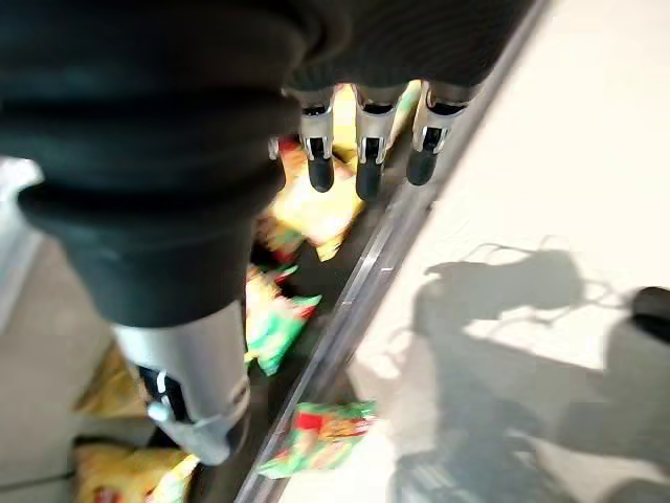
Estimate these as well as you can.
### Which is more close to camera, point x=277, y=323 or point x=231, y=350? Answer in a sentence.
That's point x=231, y=350.

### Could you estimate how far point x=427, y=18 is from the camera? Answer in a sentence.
That's 6.6 centimetres.

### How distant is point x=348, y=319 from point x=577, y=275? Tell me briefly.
~38.7 centimetres

